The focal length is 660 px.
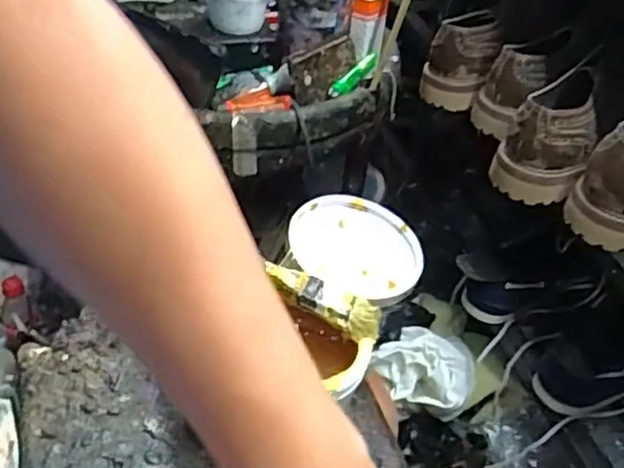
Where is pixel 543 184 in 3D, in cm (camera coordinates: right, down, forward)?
(23.1, -4.9, 66.1)

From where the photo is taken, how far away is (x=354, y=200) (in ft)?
1.804

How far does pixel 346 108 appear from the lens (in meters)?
0.713

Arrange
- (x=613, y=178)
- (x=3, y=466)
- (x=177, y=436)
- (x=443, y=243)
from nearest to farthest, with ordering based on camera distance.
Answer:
(x=3, y=466), (x=177, y=436), (x=613, y=178), (x=443, y=243)

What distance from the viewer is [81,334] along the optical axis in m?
0.473

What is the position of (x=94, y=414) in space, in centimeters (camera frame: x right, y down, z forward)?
(-14.5, 12.0, 43.5)

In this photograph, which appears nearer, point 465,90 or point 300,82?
point 300,82

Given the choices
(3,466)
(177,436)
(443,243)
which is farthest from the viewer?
(443,243)

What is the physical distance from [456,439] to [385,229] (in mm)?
474

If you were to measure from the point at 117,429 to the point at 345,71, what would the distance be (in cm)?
46.3

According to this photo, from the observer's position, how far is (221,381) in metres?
0.228

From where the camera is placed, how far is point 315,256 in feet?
1.683

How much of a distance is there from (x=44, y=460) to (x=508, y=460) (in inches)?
23.21

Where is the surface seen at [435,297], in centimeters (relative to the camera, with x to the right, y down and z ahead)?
(18.6, 9.6, 99.0)

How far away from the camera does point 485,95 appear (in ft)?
2.504

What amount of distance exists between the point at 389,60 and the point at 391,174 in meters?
0.410

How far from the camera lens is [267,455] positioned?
0.231 m

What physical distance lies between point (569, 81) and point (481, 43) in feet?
0.474

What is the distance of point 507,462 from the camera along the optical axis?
808mm

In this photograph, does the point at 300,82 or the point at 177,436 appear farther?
the point at 300,82

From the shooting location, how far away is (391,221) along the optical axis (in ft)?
1.808

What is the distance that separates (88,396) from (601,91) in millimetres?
548

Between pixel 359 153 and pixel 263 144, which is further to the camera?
pixel 359 153
